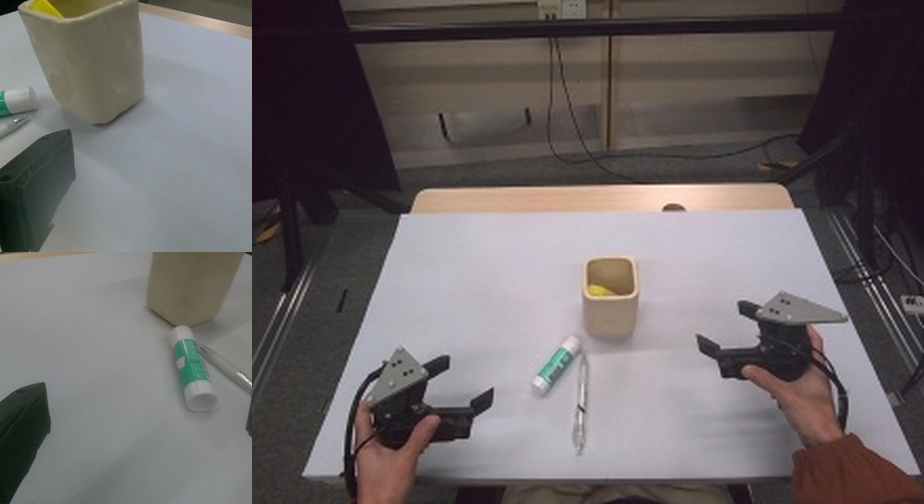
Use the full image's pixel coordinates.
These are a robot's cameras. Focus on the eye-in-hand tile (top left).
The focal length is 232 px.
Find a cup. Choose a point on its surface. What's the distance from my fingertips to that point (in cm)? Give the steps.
Where the fingertips would meet: at (171, 137), depth ≈ 11.2 cm
Cup: at (87, 54), depth ≈ 17.5 cm
Forward = object depth - fingertip depth = 17.5 - 11.2 = 6.3 cm
Right of the fingertips ≈ -5.9 cm
Down from the fingertips ≈ -5.9 cm
Distance = √(forward² + right² + down²) = √(6.3² + (-5.9)² + (-5.9)²) = 10.5 cm
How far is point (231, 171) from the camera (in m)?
0.189
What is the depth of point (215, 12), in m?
1.463
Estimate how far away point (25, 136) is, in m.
0.229
